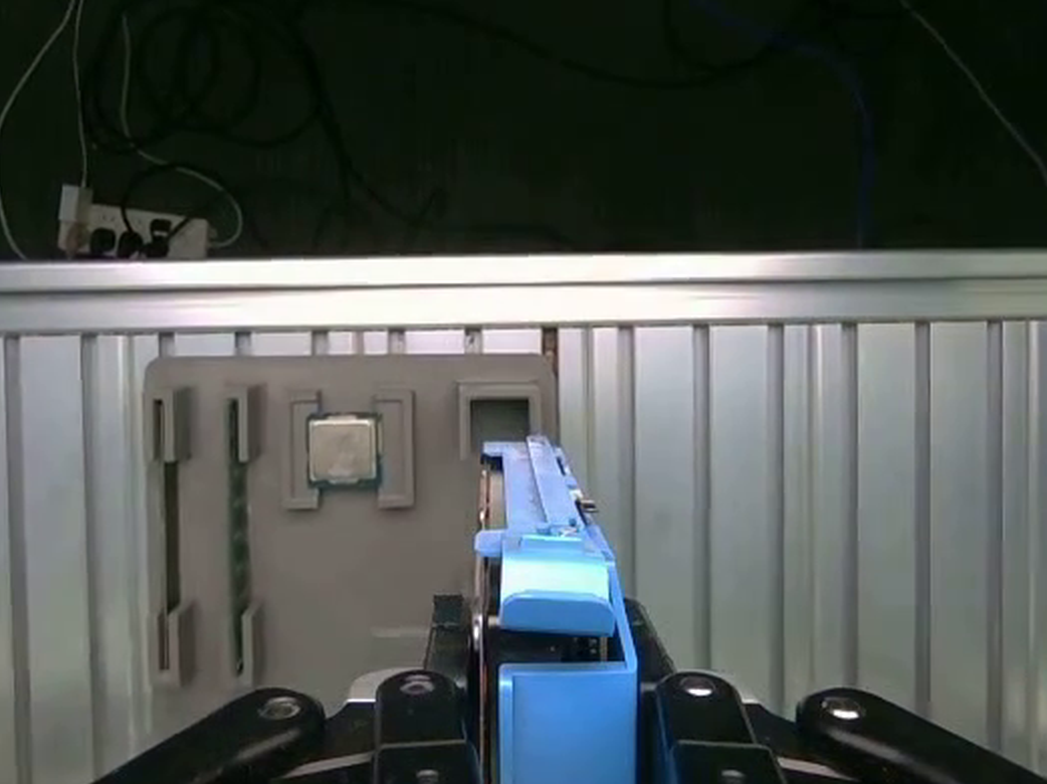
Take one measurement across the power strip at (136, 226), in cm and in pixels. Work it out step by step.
Actual span ≈ 22.5 cm
Endpoints: (58, 219), (210, 233)
Span in pixels = √((210 − 58)² + (233 − 219)²) = 153 px
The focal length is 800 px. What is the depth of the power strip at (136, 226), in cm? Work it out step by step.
Distance from the camera = focal length × actual span / span in pixels = 800 × 22.5 / 153 = 117.6 cm
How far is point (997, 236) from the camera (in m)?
1.285
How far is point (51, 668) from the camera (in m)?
0.414
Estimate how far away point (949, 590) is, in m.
0.428
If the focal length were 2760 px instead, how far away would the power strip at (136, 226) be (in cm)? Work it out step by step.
Distance from the camera = focal length × actual span / span in pixels = 2760 × 22.5 / 153 = 405.9 cm
